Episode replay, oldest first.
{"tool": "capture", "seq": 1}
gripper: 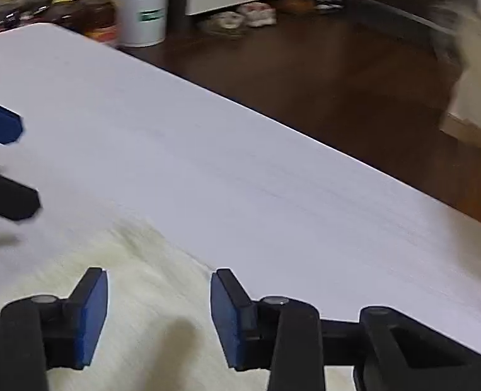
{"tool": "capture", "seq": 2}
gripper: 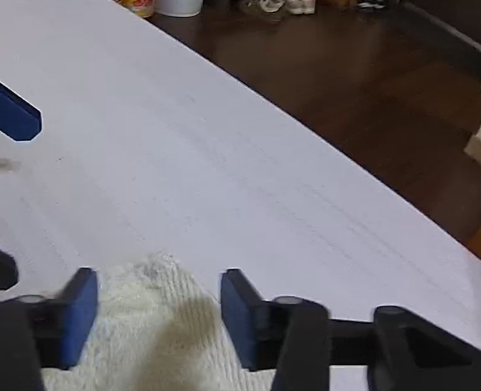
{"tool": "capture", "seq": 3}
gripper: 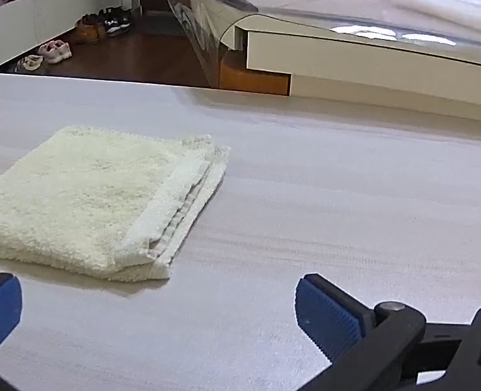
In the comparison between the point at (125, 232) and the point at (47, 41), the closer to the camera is the point at (125, 232).
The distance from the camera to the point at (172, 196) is 28 centimeters.
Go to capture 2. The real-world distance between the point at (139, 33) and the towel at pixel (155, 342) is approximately 26 centimeters.
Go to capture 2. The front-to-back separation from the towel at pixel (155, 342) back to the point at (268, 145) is 11 centimeters.
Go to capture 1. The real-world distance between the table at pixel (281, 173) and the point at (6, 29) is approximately 165 centimeters.
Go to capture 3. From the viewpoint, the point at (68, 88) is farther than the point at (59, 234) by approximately 24 centimeters.
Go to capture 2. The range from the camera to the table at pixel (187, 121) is 28 centimeters.
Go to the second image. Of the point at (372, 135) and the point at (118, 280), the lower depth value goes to the point at (118, 280).
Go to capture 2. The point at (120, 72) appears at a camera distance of 30 centimeters.
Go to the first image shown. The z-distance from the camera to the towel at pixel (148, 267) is 20 centimeters.
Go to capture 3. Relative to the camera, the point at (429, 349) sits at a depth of 9 centimeters.
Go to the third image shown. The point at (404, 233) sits 29 centimeters from the camera.
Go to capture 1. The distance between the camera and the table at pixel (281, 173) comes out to 27 centimeters.
